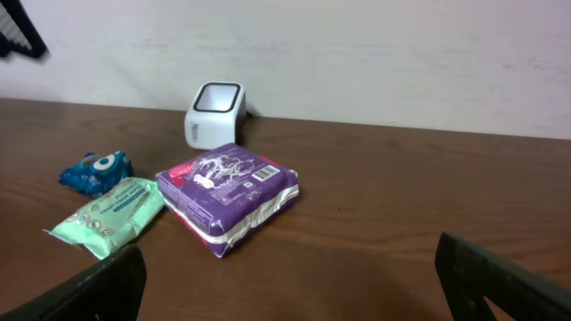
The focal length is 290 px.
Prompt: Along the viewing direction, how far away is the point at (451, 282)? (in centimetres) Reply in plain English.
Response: Roughly 8.7 cm from the viewpoint.

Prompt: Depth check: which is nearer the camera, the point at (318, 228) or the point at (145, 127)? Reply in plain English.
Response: the point at (318, 228)

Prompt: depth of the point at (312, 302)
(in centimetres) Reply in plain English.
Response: 26.1 cm.

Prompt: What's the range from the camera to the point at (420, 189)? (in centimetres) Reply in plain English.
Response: About 40.7 cm.

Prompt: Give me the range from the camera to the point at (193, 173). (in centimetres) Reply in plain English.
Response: Close to 33.1 cm.

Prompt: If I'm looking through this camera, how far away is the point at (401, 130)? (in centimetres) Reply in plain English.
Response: About 57.0 cm from the camera.

